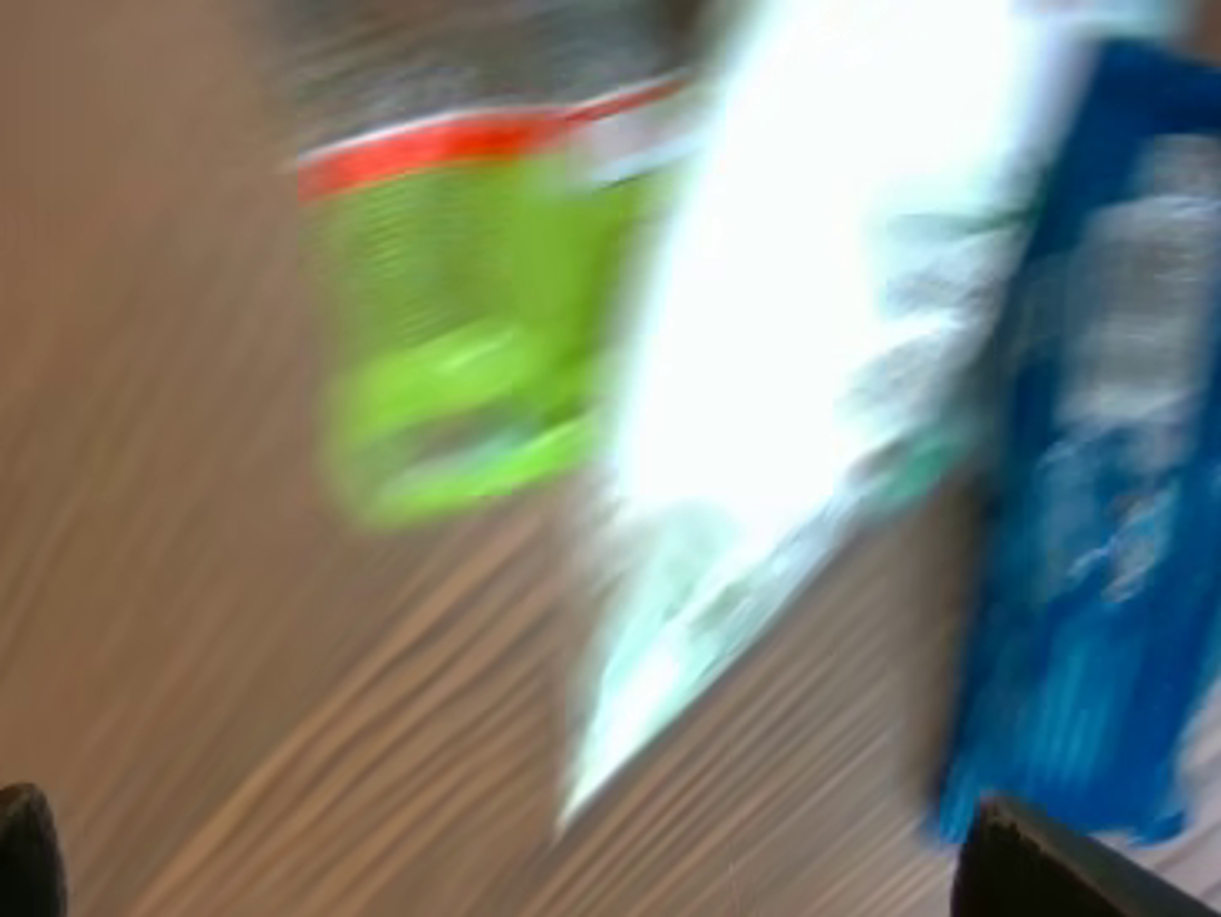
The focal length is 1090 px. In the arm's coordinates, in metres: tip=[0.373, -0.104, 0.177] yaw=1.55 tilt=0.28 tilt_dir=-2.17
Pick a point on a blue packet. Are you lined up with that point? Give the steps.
Blue packet: at (1192, 319)
Going straight down, the gripper lands at: (676, 415)
Offset right in the image: about 0.094 m
Offset up in the image: about 0.030 m
Image right, in the arm's axes = (cos(yaw), sin(yaw)) = (cos(1.55), sin(1.55)) = (0.021, 1.000)
Image up, in the arm's axes = (-sin(yaw), cos(yaw)) = (-1.000, 0.021)
Move = offset right * image right + offset up * image up = 0.094 * (0.021, 1.000) + 0.030 * (-1.000, 0.021) = (-0.028, 0.095) m
Goal = tip + move = (0.373, -0.104) + (-0.028, 0.095) = (0.345, -0.009) m
Distance to move = sqrt((-0.028)^2 + 0.095^2) = 0.099 m
Lined up (within 0.02 m)? 0.099 >= 0.02, so no
